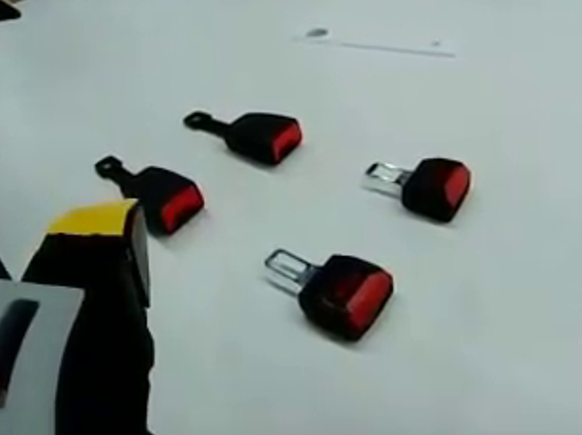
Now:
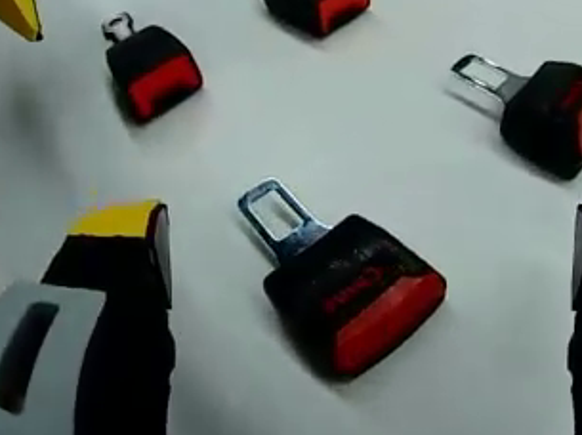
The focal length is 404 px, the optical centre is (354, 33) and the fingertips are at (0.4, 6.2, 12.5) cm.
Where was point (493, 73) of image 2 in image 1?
[392, 171]
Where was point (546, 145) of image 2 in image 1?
[431, 205]
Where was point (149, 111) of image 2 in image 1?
[173, 227]
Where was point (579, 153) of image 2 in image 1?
[450, 207]
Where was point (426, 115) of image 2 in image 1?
[354, 202]
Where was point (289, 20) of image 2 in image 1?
[247, 155]
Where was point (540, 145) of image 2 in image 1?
[428, 206]
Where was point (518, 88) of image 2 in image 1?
[408, 178]
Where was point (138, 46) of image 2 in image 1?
[147, 183]
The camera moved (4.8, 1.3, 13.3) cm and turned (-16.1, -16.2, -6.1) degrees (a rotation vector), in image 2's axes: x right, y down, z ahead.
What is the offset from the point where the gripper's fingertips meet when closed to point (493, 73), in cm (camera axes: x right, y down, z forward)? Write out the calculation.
In image 1: (392, 171)
Lens distortion: small
Without the rotation = (392, 171) rotated by (16.1, 16.2, 6.1) degrees = (499, 66)
Parallax in y = 66 - 73 = -7 px, too small to triangulate
Estimated depth ≈ 21.4 cm
Right of the camera ≈ 7.7 cm
Down from the camera ≈ 2.2 cm
From the fingertips = (right, down, depth) - fingertips = (7.7, 2.2, 21.4) - (0.4, 6.2, 12.5) = (7.3, -4.0, 8.9) cm
Between the fingers? no
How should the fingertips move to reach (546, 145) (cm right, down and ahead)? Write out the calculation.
In image 1: (431, 205)
Lens distortion: too large to triangulate
Estimated depth ≈ 15.9 cm
Right of the camera ≈ 8.5 cm
Down from the camera ≈ 5.0 cm
From the fingertips = (right, down, depth) - fingertips = (8.5, 5.0, 15.9) - (0.4, 6.2, 12.5) = (8.1, -1.2, 3.4) cm
Between the fingers? no
